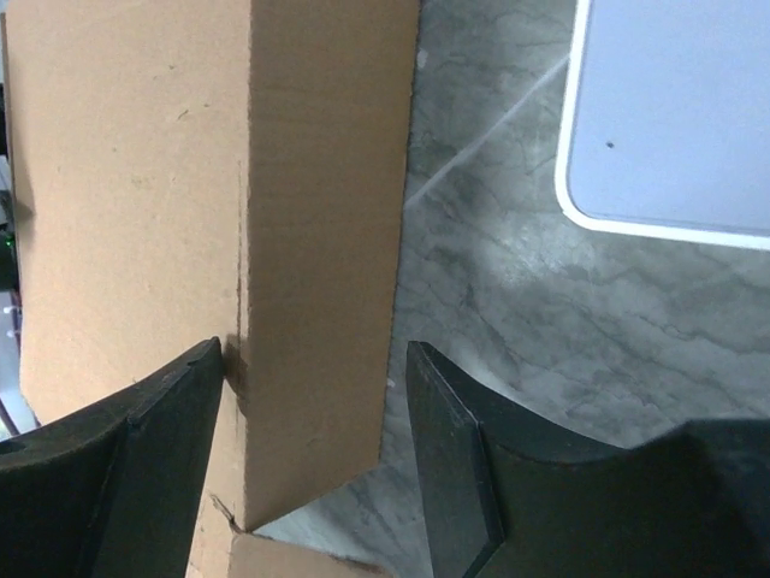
<question>If the end effector travels 6.8 cm straight along where it's pointed, does it stop short of the cardboard at <207, 114>? Return a boolean.</question>
<answer>False</answer>
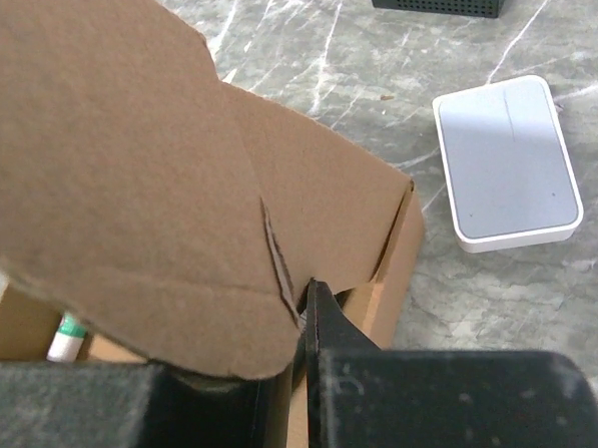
<question>If the end effector travels 20 cm straight along where it's pointed, does it stop short of the small white case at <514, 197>? Return a boolean.</question>
<answer>False</answer>
